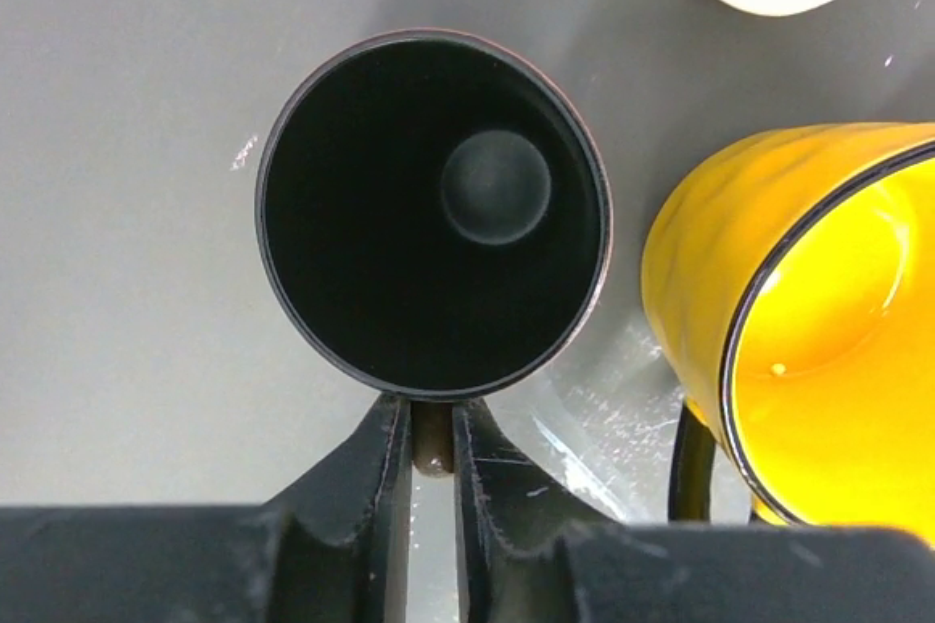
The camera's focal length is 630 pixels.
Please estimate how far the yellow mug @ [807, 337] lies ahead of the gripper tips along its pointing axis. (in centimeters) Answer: 4.4 centimeters
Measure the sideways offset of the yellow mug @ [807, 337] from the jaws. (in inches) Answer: Right by 4.7 inches
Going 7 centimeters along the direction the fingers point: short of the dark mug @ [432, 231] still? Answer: No
